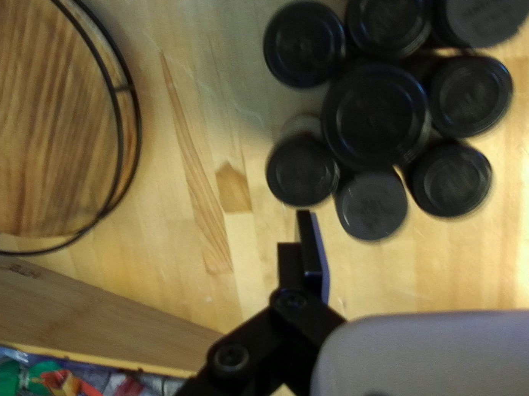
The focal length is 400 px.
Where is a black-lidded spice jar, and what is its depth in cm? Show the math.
Pixel: (304, 40)
Edge pixels: (263, 44), (346, 44)
Apparent size = 346 - 263 = 83 px
Real size ≈ 4.4 cm
Depth = focal length * real size / apparent size = 400 * 4.4 / 83 = 21.2 cm
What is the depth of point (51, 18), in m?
0.31
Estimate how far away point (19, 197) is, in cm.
36.8
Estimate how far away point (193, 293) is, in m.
0.41
